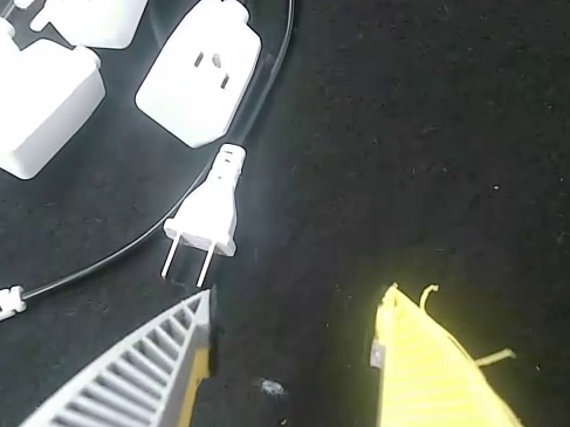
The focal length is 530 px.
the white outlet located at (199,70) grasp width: 32 millimeters
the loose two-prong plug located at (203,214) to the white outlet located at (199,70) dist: 50 millimeters
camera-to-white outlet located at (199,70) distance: 184 millimeters
